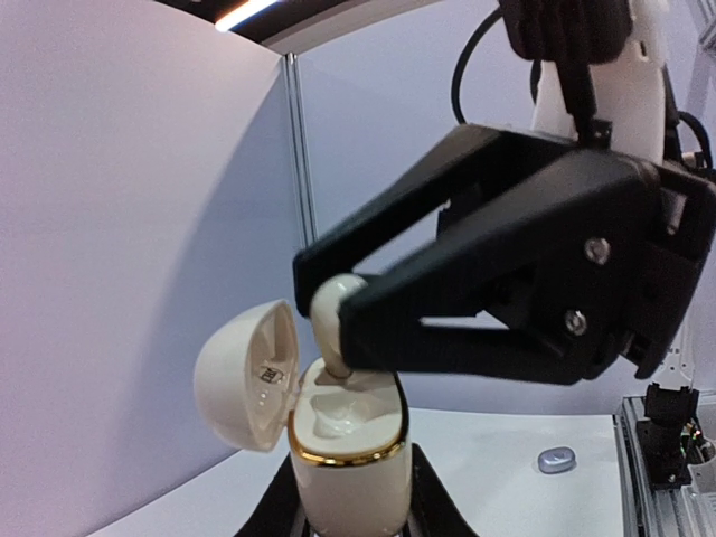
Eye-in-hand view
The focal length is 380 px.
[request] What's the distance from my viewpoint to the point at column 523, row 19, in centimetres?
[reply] 8.2 cm
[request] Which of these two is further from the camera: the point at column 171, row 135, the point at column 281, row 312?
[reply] The point at column 171, row 135
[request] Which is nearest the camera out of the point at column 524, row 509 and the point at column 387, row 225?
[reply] The point at column 387, row 225
